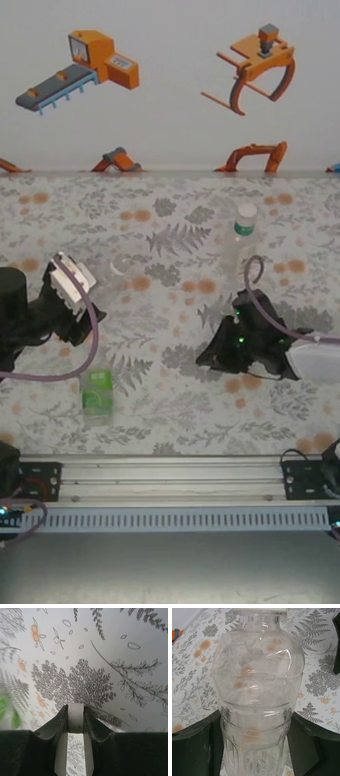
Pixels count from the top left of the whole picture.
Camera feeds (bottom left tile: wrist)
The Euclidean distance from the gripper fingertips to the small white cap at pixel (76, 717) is 2.0 centimeters.
